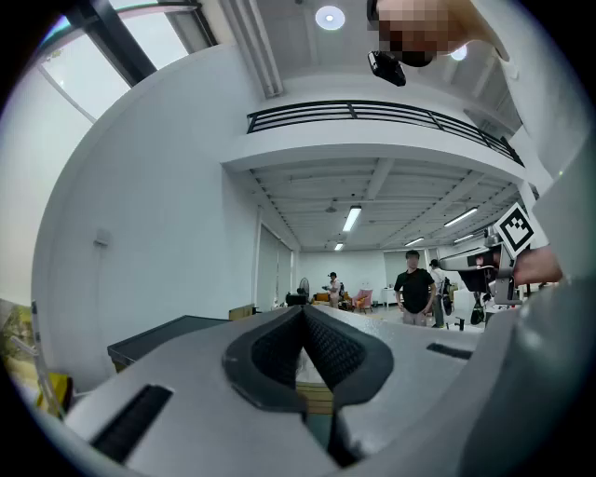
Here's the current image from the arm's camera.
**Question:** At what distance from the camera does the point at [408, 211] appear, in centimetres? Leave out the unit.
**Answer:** 295.3

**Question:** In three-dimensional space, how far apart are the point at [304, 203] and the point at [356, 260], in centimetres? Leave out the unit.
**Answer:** 400.8

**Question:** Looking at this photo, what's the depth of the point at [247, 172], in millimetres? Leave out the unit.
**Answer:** 1900

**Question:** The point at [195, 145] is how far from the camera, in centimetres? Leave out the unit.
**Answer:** 104.0

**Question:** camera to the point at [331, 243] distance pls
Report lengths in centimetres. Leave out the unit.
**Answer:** 552.6

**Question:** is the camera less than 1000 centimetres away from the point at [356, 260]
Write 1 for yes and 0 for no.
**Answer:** 1

